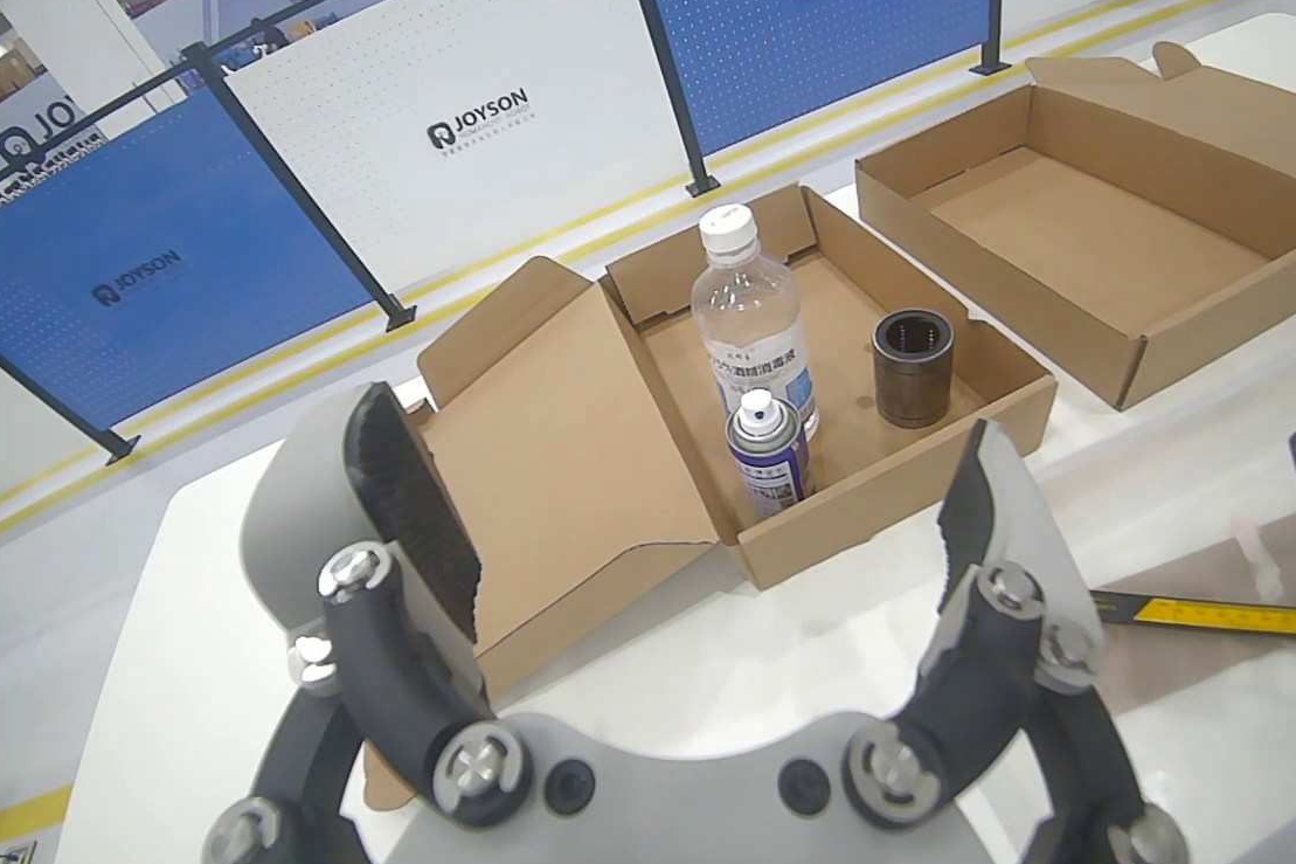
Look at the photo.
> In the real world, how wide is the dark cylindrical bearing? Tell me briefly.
The breadth of the dark cylindrical bearing is about 0.048 m.
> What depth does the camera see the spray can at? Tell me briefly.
The camera sees the spray can at a depth of 0.306 m.
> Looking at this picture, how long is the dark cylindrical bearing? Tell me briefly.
The object referred to as the dark cylindrical bearing is roughly 0.082 m long.
